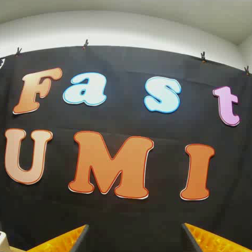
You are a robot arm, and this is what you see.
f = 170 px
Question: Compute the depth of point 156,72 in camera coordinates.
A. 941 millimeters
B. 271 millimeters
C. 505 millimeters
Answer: A

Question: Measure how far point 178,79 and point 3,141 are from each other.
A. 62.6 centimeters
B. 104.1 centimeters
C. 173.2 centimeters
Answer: B

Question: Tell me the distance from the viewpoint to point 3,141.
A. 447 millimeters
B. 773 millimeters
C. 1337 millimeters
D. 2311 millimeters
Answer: B

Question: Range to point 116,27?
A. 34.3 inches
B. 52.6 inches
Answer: B

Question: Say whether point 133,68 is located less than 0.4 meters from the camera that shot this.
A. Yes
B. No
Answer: B

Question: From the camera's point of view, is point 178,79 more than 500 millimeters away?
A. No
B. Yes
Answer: B

